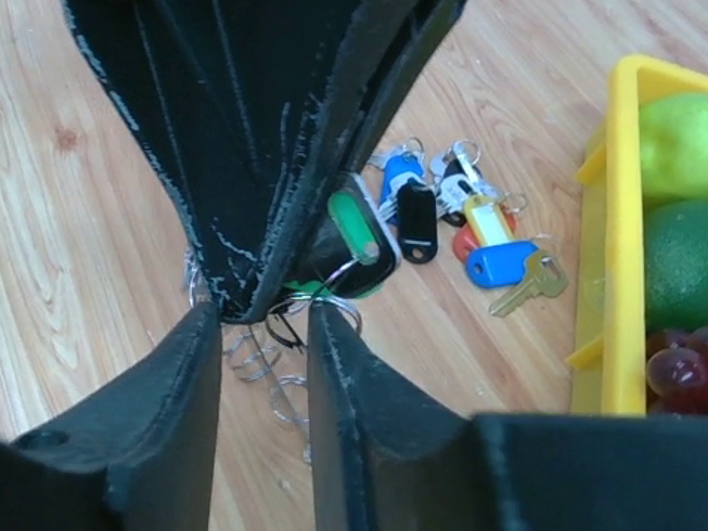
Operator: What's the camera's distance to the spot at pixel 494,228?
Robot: 14.2 inches
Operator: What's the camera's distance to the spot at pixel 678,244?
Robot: 12.4 inches
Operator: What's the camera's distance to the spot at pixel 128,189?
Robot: 12.7 inches
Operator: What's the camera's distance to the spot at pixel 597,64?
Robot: 19.0 inches
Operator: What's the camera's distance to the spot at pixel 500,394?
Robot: 12.5 inches
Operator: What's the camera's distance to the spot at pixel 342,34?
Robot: 3.6 inches
